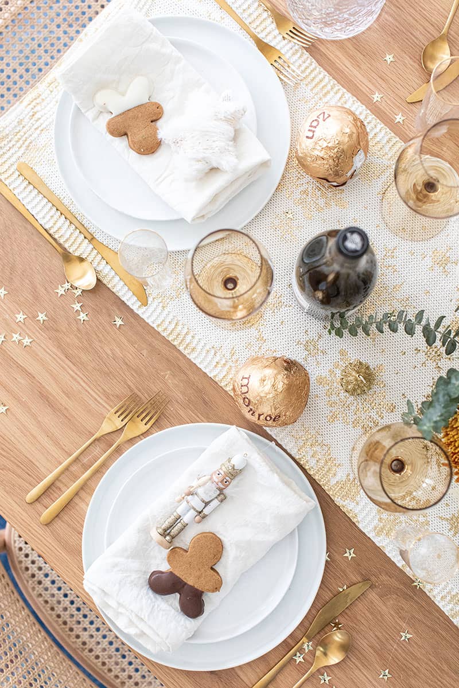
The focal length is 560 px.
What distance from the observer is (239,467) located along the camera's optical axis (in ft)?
2.81

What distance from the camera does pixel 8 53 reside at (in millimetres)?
1021

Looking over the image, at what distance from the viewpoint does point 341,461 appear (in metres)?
0.92

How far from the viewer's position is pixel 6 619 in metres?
1.10

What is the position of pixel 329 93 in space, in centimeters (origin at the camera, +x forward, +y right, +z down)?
(93, 16, -41)

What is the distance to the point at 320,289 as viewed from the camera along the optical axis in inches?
30.9

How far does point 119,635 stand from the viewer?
2.94ft

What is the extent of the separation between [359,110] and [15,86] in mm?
610

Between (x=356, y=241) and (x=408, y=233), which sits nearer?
(x=356, y=241)

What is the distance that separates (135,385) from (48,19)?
26.9 inches

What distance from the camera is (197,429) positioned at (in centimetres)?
92

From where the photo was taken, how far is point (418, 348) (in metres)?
0.92

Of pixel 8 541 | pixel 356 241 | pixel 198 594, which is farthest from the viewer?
pixel 8 541

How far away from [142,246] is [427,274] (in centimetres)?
47

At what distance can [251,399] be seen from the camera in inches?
32.6

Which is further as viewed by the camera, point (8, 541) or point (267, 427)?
point (8, 541)

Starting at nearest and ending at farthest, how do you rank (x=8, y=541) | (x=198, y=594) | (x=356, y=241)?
(x=356, y=241)
(x=198, y=594)
(x=8, y=541)

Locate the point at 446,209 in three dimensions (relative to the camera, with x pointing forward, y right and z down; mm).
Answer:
(824, 317, -197)

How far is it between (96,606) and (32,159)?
741mm

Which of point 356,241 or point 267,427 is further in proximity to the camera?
point 267,427

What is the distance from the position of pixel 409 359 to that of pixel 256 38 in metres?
0.58

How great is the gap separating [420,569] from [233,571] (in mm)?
301

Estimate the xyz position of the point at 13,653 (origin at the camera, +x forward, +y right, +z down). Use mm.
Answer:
(1081, -415, 595)
